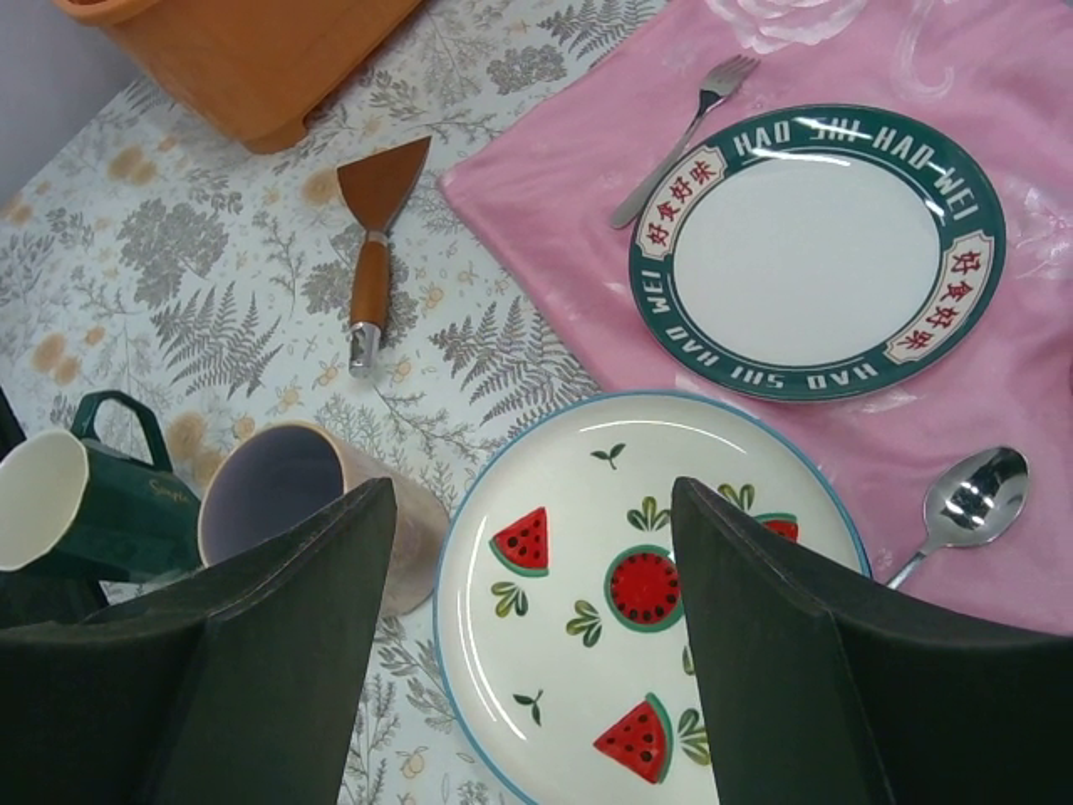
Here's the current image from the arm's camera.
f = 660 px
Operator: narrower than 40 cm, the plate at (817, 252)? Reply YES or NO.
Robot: YES
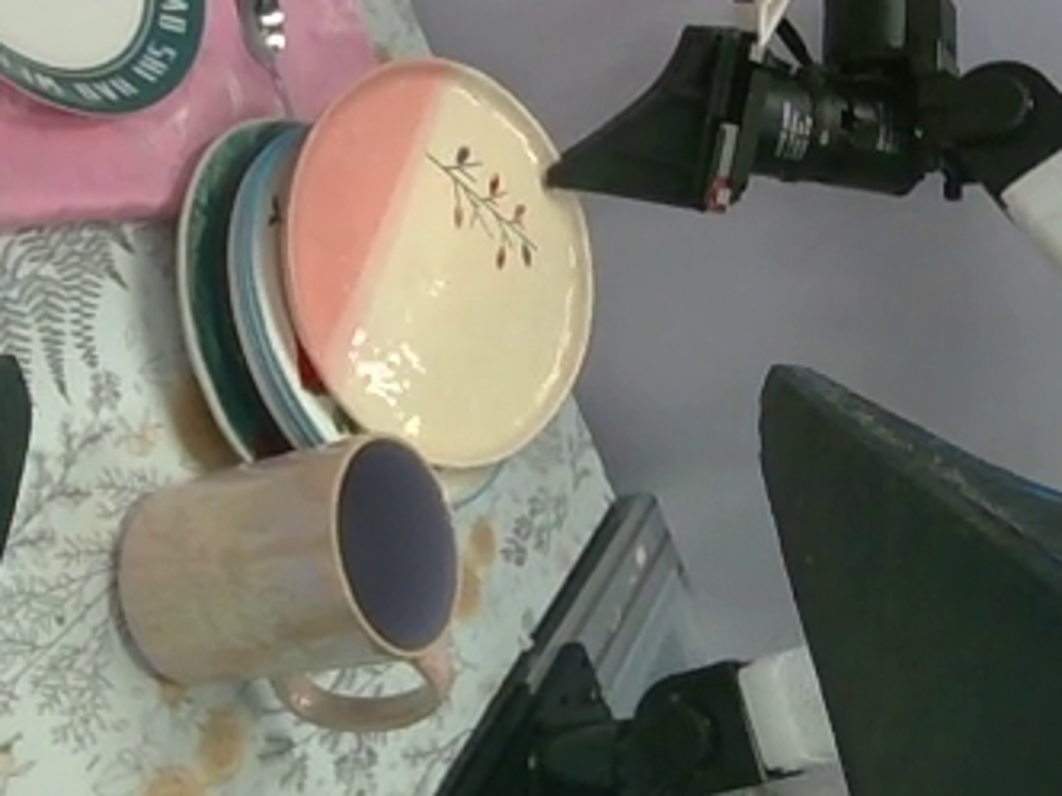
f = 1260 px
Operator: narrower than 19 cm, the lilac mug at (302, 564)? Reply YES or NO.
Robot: YES
